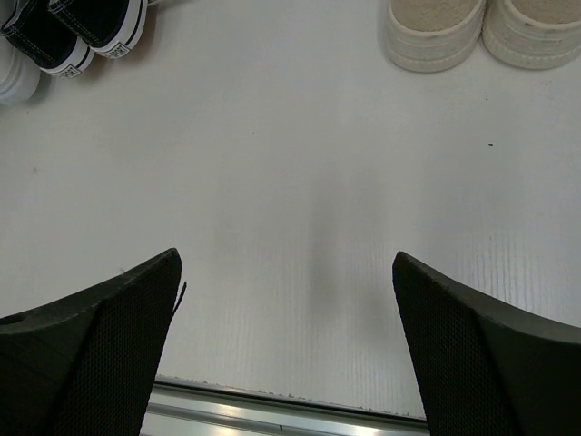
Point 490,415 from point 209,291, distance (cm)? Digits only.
29.0
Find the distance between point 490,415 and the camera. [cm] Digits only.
7.8
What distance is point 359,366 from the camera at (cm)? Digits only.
28.8
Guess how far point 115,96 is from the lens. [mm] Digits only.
414
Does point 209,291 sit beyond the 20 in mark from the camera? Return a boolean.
false
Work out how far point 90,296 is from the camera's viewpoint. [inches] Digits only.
3.7
